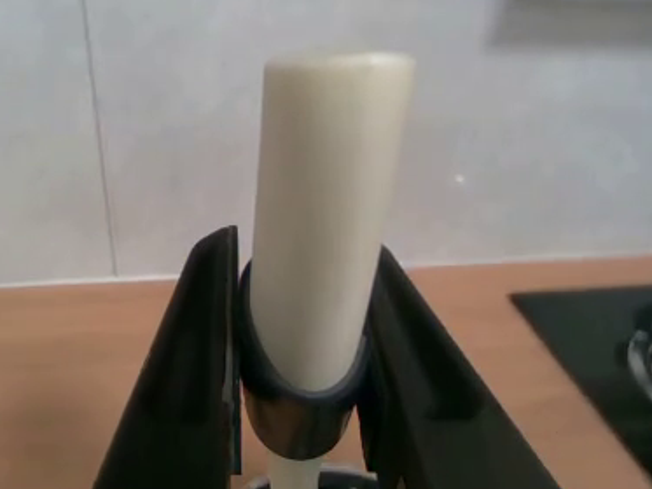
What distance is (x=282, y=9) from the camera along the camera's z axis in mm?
569

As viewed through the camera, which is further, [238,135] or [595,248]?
[595,248]

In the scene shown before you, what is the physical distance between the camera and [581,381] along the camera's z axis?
1.909ft

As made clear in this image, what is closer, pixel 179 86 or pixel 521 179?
pixel 179 86

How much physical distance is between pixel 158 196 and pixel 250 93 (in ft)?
0.516

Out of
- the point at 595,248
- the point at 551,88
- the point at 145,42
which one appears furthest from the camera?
the point at 595,248

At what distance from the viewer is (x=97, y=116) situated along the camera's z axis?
1.872 feet

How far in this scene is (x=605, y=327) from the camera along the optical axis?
0.669 metres

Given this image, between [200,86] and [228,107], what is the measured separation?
0.124 ft

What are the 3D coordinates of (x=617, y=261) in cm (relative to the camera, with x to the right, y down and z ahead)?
(38.7, 2.4, 83.0)

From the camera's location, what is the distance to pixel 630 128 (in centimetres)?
72.1

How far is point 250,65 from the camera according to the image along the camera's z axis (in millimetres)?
589

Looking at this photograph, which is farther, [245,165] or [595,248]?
[595,248]

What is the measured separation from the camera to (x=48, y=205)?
608 millimetres

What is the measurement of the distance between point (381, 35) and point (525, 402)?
0.389m

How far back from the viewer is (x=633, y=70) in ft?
2.205

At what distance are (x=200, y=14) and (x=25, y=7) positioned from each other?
0.158m

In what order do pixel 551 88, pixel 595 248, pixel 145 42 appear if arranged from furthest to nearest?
pixel 595 248 → pixel 551 88 → pixel 145 42

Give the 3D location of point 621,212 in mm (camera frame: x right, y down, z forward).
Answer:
(377, -40, 804)

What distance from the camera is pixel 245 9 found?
0.558m

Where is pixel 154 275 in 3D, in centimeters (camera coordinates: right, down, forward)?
(-21.5, 3.8, 69.3)

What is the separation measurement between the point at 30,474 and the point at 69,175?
0.314 meters

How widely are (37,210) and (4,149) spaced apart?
0.078 m
